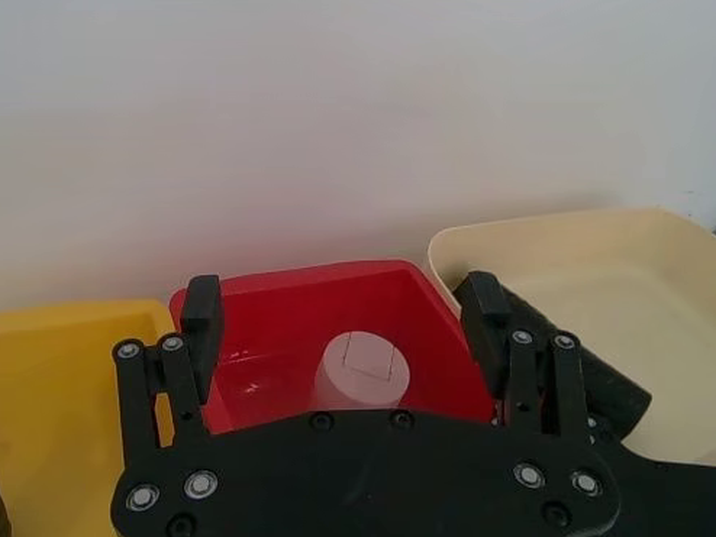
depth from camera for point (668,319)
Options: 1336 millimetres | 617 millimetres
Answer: 617 millimetres
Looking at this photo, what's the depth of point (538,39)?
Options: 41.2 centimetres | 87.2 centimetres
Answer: 41.2 centimetres
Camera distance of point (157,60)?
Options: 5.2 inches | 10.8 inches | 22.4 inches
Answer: 10.8 inches
